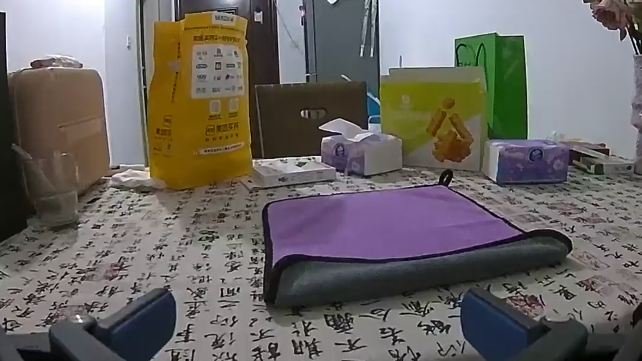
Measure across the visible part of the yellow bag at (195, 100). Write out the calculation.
Real size: about 18.1 cm
Opposite edges: (148, 102), (247, 98)
Size in the image = sqrt((247 - 148)^2 + (102 - 98)^2) = 99 px
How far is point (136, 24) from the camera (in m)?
3.42
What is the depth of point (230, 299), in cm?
36.0
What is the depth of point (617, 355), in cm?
7.0
